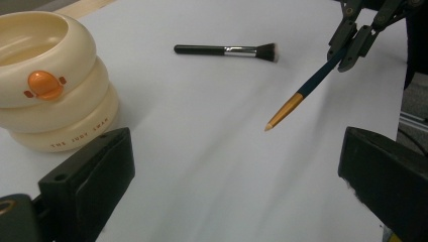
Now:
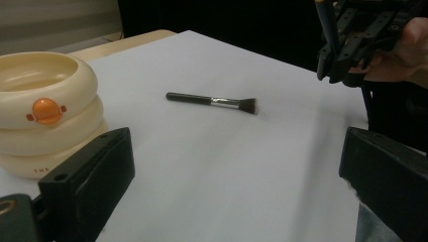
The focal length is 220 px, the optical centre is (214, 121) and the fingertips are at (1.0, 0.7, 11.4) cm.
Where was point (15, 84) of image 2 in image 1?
[7, 54]
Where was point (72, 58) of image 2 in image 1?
[60, 17]
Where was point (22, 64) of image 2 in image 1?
[7, 29]
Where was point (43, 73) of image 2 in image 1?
[34, 37]
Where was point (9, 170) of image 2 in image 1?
[28, 146]
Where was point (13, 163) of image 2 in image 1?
[30, 140]
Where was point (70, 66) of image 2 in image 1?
[60, 26]
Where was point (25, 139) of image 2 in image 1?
[32, 116]
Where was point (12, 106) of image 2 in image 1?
[5, 84]
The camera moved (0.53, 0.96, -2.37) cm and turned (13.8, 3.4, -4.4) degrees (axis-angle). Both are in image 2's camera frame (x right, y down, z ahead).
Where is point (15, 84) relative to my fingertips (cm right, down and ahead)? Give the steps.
Same point in image 1: (7, 54)
Lens distortion: small
Without the rotation = (7, 54) rotated by (-13.8, -3.4, 4.4) degrees = (-3, 91)
Parallax in x = -3 − 15 = -18 px
Pixels from centre = -3 − 214 = -217 px
Depth = (focal length × move right − pixels from centre × move ahead) / parallax = (220 × 0.53 − (-217) × (-2.37)) / (-18) = (116.6 − 514.29) / (-18) = -397.69 / (-18) = 22.1 cm
Right of the camera ≈ -20.2 cm
Down from the camera ≈ -3.8 cm
From the fingertips = (right, down, depth) − fingertips = (-20.2, -3.8, 22.1) − (1.0, 0.7, 11.4) = (-21.2, -4.5, 10.7) cm
If I closed now, would that point be between the fingertips? no
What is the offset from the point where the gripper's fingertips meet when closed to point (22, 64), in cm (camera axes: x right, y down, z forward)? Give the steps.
Same point in image 1: (7, 29)
Lens distortion: small
Without the rotation = (7, 29) rotated by (-13.8, -3.4, 4.4) degrees = (4, 68)
Parallax in x = 4 − 22 = -18 px
Pixels from centre = 4 − 214 = -210 px
Depth = (focal length × move right − pixels from centre × move ahead) / parallax = (220 × 0.53 − (-210) × (-2.37)) / (-18) = (116.6 − 497.7) / (-18) = -381.1 / (-18) = 21.2 cm
Right of the camera ≈ -18.7 cm
Down from the camera ≈ -5.6 cm
From the fingertips = (right, down, depth) − fingertips = (-18.7, -5.6, 21.2) − (1.0, 0.7, 11.4) = (-19.7, -6.3, 9.8) cm
If I closed now, would that point be between the fingertips? no
